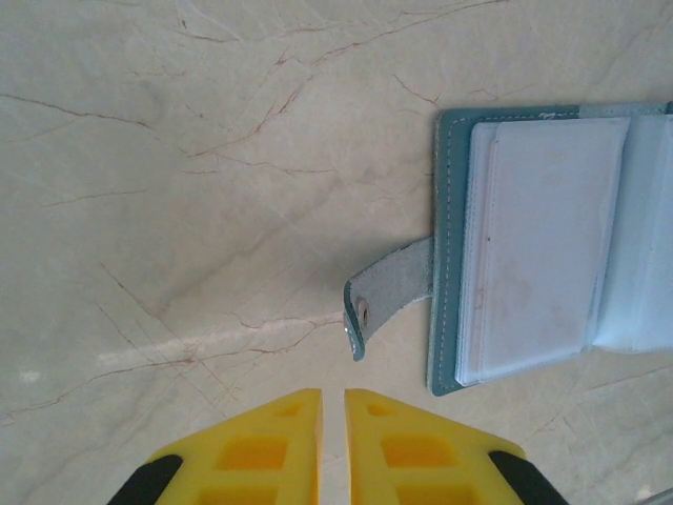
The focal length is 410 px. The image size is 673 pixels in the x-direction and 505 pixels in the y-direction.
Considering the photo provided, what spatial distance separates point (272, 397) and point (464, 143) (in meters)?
0.103

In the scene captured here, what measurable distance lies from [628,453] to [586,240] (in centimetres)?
15.2

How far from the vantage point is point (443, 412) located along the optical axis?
16.6 cm

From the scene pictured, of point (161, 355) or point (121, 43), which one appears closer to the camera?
point (121, 43)

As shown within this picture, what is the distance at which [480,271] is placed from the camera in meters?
0.143

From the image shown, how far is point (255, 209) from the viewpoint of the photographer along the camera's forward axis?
118mm

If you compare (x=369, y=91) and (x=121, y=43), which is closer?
(x=121, y=43)

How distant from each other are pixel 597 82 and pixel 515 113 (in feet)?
0.136

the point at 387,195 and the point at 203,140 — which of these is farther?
the point at 387,195

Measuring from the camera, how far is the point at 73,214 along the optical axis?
10.2cm

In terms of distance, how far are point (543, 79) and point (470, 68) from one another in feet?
0.101

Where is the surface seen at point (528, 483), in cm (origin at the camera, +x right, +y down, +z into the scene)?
(2.7, 3.2, 5.6)

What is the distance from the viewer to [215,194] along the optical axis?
4.46 inches

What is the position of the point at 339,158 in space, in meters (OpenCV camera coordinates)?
(0.003, -0.028, 0.123)

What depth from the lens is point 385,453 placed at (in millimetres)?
66

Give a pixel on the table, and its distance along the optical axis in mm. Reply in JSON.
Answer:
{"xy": [159, 210], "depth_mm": 109}

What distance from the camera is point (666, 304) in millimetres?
167

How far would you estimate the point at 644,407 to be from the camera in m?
0.218
